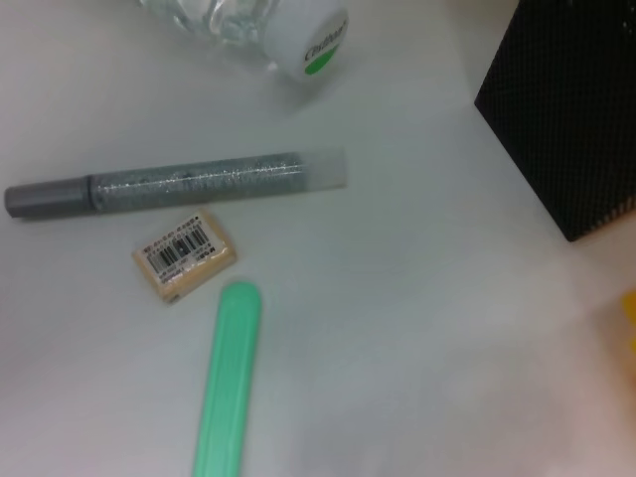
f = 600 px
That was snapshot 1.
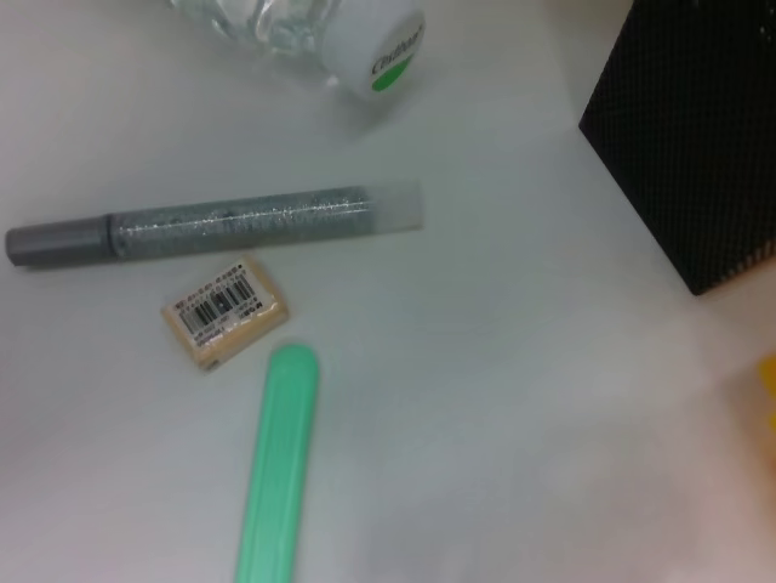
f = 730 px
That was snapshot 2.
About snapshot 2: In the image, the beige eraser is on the left.
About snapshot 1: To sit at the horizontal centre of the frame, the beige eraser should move right.
